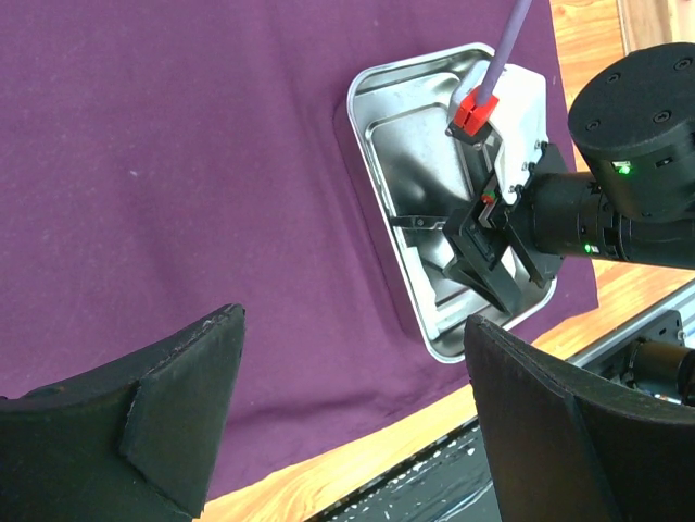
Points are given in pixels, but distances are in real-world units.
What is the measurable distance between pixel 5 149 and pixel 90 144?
4.4cm

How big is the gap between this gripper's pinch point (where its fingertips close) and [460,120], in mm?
162

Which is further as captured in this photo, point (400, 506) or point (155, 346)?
point (400, 506)

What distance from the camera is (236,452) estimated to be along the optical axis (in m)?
0.31

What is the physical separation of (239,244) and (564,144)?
0.36 meters

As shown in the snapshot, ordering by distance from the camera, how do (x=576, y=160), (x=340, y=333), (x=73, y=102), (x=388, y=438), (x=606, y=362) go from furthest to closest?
(x=606, y=362)
(x=576, y=160)
(x=388, y=438)
(x=340, y=333)
(x=73, y=102)

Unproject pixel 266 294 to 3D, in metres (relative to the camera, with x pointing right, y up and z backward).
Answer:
(-0.067, -0.022, -0.323)

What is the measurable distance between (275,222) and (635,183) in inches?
9.07

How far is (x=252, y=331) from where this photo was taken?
1.048 feet

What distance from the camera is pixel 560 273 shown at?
1.509ft

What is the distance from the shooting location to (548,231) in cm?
28.1

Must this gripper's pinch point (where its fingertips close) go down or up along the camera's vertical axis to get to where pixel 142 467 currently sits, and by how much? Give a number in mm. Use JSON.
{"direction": "down", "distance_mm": 20}

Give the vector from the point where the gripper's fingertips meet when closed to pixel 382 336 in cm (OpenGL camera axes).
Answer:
(2.6, -4.4, -22.0)

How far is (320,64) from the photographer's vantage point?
0.33m

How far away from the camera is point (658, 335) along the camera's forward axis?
544 millimetres

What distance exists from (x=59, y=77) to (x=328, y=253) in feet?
0.69

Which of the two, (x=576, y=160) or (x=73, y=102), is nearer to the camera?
(x=73, y=102)

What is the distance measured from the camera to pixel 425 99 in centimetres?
37.5

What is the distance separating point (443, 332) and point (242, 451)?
0.652 ft

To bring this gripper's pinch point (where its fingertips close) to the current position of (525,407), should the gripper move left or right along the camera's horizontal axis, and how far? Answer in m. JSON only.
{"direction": "right", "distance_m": 0.039}

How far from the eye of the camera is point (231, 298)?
312 mm

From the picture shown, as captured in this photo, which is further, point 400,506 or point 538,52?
point 538,52

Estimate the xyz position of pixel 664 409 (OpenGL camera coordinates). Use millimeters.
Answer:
(50, -23, -67)

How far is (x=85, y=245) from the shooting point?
27.0 centimetres

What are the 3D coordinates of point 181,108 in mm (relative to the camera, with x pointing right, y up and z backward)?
(-119, 108, -291)

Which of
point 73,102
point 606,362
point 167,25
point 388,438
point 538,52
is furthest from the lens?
point 606,362

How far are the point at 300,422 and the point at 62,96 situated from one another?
0.903 ft
